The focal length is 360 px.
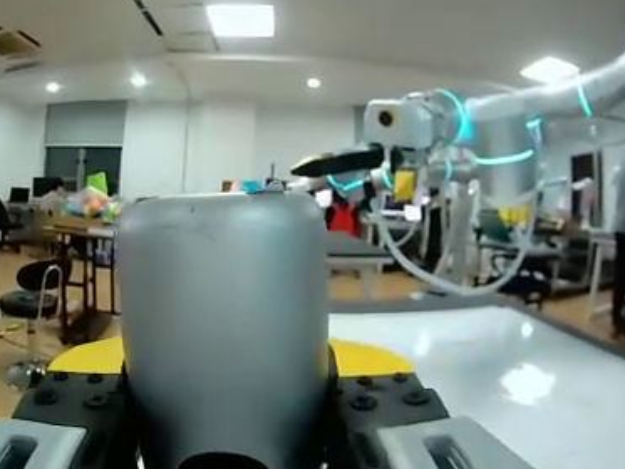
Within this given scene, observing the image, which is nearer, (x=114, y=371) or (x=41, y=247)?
(x=114, y=371)

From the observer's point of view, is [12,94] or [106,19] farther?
[12,94]

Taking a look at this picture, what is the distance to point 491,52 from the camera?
10.571 ft

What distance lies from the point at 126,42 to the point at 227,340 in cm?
402.0

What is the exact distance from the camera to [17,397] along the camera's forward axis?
1.096 m

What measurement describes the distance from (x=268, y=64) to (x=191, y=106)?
1.726 meters

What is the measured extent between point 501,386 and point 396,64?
13.789 feet

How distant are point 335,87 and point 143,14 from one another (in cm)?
279.6

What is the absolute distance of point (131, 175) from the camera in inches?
188.44

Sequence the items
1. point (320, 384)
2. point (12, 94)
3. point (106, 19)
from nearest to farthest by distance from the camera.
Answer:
point (320, 384)
point (106, 19)
point (12, 94)

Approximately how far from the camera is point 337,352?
3.95 inches

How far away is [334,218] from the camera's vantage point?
14.606ft

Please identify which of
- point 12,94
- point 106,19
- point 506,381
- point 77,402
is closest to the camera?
point 77,402

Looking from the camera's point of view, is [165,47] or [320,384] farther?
[165,47]

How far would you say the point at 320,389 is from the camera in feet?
0.273

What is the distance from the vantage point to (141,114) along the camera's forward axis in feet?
15.404

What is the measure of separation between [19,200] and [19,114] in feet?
4.609

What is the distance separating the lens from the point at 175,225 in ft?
0.230

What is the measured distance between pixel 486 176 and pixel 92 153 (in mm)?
5599

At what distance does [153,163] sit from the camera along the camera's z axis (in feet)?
15.863

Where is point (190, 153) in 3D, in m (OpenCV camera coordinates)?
(-1.795, -1.197, 4.926)

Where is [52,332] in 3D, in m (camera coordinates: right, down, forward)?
(-1.663, 0.724, 1.835)

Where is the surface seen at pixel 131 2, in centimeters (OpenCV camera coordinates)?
(-144.8, -195.2, 222.2)
